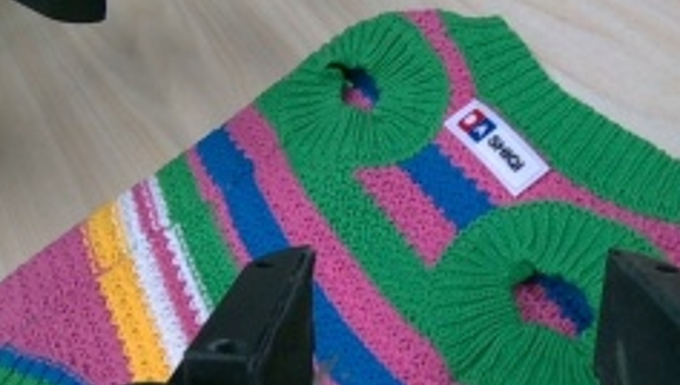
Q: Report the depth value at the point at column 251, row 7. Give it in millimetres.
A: around 288 mm
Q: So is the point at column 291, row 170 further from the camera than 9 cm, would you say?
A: yes
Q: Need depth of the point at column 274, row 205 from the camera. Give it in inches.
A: around 8.5 in
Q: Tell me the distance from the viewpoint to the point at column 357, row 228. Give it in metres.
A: around 0.203 m
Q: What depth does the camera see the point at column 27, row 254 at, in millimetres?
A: around 257 mm
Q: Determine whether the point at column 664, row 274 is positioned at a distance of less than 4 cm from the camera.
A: no
